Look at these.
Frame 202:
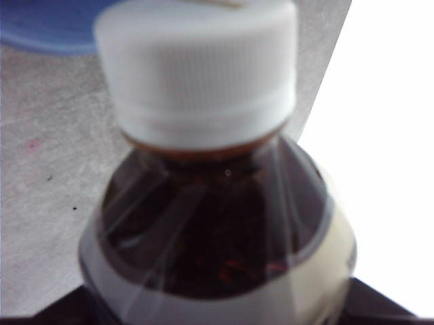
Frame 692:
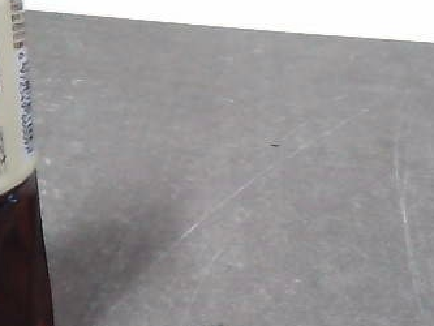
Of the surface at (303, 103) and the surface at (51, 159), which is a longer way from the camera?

The surface at (303, 103).

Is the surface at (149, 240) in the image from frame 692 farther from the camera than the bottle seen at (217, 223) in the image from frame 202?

Yes.

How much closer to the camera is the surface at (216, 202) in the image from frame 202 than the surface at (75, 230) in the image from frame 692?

0.14 m.

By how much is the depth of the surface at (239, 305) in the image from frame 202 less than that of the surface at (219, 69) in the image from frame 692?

0.51 m.

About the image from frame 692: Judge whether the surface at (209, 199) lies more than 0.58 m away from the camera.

No.

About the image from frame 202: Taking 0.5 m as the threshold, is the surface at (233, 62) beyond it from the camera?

No.

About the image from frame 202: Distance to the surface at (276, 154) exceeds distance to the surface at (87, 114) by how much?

~0.07 m.

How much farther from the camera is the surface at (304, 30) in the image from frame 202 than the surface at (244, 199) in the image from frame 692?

0.08 m.

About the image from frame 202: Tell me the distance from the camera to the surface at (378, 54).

~0.55 m.

